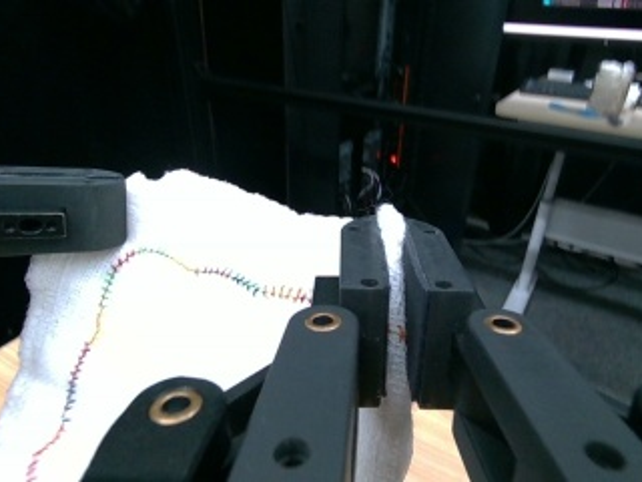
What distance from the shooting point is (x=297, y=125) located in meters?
1.432

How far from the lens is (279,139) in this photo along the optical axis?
1459mm

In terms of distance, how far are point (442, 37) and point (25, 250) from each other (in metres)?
1.580

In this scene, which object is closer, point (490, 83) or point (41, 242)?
point (41, 242)

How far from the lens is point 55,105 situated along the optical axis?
115.8cm

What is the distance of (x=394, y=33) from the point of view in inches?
69.06

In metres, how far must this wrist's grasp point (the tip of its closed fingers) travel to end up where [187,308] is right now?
0.065

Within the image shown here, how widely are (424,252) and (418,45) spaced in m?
1.842

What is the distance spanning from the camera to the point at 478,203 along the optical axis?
193.8cm

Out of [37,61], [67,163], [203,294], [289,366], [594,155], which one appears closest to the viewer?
[289,366]

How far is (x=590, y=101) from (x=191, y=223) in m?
1.087

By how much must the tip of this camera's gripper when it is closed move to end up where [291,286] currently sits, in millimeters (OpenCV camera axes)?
(-25, 6, 12)

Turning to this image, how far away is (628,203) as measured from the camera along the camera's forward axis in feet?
5.118

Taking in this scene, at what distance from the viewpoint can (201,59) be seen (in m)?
1.290

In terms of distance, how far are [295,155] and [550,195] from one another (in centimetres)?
85.5

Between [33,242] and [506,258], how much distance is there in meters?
1.882

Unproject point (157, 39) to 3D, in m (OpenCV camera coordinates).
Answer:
(-0.463, -0.575, 1.271)

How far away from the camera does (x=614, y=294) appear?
157.1 centimetres

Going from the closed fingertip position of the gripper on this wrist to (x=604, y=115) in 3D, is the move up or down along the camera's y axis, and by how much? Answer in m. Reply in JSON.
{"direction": "up", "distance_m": 0.284}

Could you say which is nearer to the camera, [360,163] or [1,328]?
[1,328]

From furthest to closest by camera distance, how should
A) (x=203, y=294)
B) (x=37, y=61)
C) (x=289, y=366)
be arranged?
(x=37, y=61)
(x=203, y=294)
(x=289, y=366)

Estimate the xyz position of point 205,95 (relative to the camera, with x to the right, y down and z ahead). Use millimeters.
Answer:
(-346, -440, 1343)

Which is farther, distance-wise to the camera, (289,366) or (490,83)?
(490,83)

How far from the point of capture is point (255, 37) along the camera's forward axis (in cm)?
133.6

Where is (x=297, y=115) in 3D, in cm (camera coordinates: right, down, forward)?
(-7.2, -40.4, 141.3)

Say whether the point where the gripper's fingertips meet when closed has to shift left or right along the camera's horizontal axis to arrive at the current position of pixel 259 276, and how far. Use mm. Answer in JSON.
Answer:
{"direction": "left", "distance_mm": 35}

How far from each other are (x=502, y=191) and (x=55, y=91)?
1.628 m
